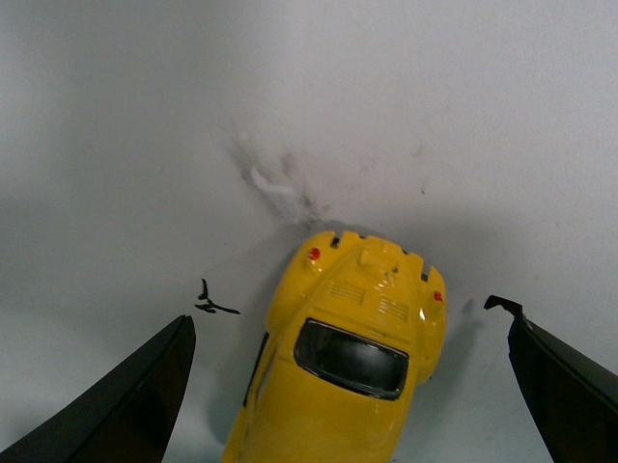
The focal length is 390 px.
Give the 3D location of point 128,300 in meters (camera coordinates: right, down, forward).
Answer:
(-0.061, 0.021, 0.129)

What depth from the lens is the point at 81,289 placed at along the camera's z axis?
0.131 meters

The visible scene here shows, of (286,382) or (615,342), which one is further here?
(615,342)

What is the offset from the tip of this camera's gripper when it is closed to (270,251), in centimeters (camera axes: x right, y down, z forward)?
(-2.0, -1.7, 1.2)

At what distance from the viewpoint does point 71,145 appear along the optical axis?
0.113m

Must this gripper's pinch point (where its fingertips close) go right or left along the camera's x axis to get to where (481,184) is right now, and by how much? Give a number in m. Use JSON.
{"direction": "right", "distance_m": 0.036}

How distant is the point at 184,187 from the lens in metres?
0.111

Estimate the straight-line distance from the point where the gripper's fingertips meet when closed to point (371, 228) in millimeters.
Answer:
26

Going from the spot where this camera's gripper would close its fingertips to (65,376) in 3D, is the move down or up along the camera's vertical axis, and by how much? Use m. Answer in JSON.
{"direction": "down", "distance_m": 0.033}

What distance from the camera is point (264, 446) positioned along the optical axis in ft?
0.305

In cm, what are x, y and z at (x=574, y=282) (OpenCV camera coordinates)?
(7.2, 1.2, 10.4)

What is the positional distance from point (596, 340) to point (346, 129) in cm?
9.3

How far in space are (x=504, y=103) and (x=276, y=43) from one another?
0.188ft

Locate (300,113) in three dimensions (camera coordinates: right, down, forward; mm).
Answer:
(-2, -32, 99)

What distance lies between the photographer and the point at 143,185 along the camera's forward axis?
0.113m

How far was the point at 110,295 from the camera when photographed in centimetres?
13.0

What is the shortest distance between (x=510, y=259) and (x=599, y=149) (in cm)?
3.4

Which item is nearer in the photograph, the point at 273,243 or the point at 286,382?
the point at 286,382

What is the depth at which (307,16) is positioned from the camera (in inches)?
3.60

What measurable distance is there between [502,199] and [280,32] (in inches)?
2.76

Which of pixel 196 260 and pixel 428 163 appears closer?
pixel 428 163

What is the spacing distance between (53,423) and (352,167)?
83mm

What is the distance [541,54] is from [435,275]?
0.185 feet

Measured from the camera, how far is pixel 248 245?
0.114 meters

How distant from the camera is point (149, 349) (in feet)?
0.267
